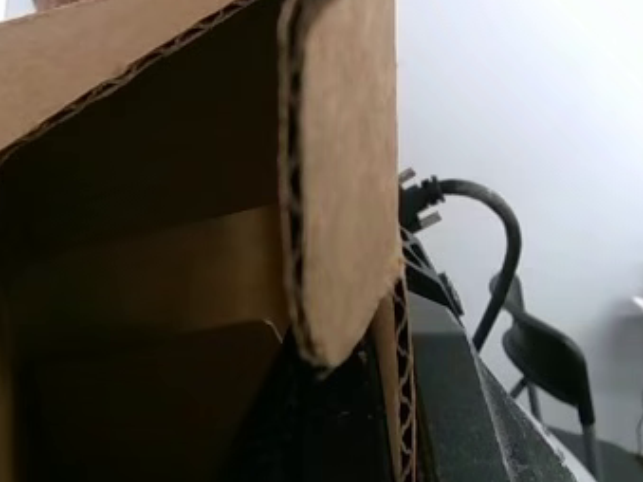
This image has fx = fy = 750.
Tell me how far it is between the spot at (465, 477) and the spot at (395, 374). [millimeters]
12 millimetres
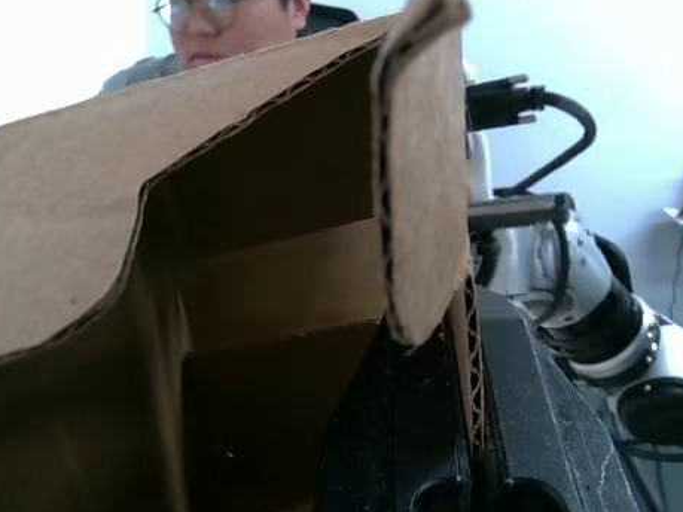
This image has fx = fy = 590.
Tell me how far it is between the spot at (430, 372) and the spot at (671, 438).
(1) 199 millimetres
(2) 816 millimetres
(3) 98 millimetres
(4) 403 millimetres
(4) 403 millimetres
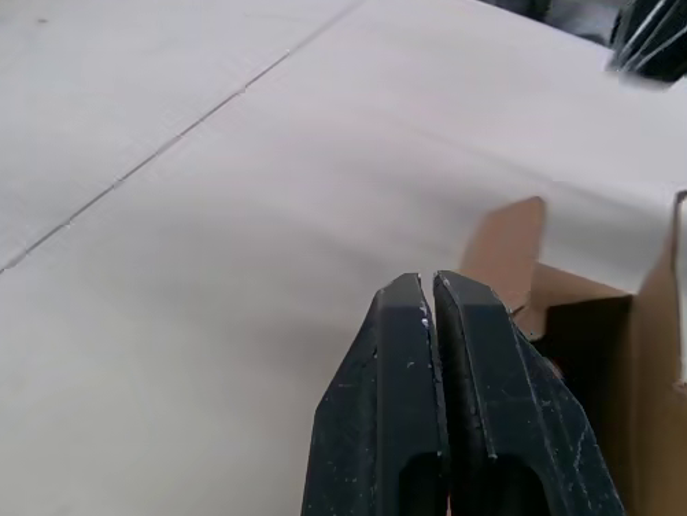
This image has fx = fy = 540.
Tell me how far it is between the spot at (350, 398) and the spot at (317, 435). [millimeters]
6 millimetres
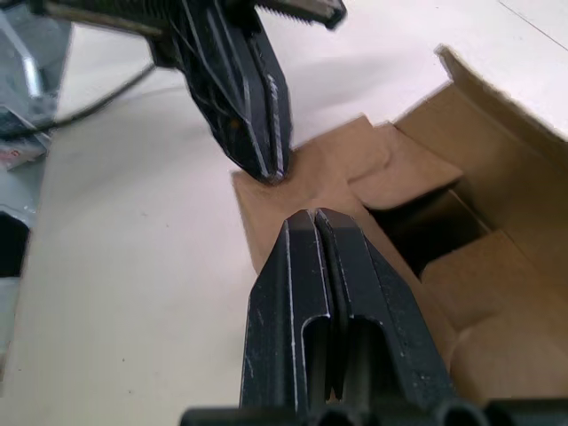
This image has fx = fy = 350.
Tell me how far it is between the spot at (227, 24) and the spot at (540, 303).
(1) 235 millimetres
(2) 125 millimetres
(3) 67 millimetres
(2) 125 millimetres
